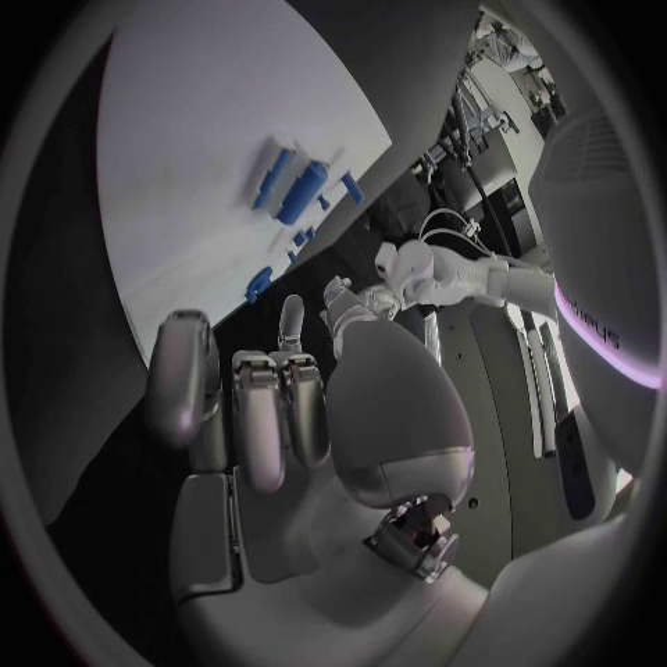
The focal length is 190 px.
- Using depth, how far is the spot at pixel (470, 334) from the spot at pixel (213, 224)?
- roughly 3.024 m
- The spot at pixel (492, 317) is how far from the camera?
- roughly 2.019 m
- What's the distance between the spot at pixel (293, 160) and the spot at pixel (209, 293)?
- roughly 0.174 m
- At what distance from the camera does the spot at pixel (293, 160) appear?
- roughly 0.127 m
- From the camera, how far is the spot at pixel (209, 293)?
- roughly 0.217 m
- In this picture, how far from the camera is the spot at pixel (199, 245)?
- roughly 0.135 m
